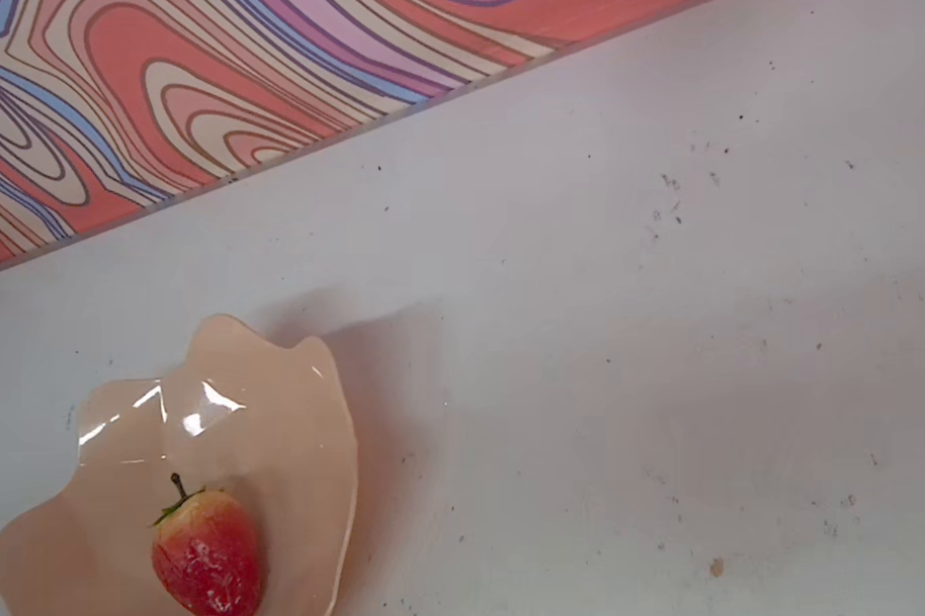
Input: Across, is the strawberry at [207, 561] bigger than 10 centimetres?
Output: No
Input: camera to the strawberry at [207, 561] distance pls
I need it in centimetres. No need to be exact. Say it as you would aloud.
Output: Thirty-seven centimetres
